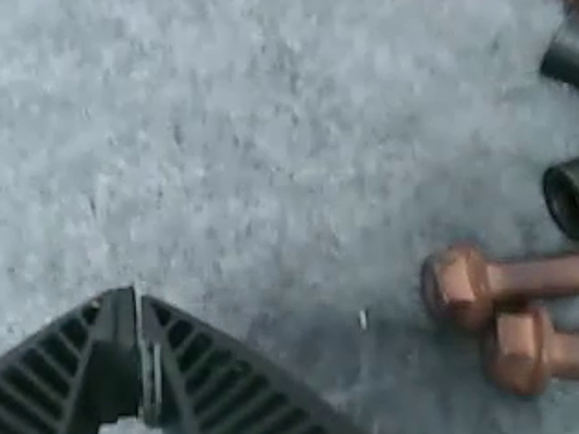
Which is closer: the point at x=368, y=390, the point at x=526, y=52?
Answer: the point at x=368, y=390
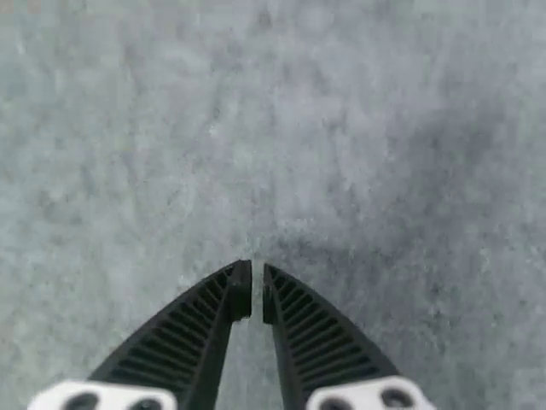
Which is closer: the point at x=74, y=16, the point at x=253, y=264?
Answer: the point at x=253, y=264
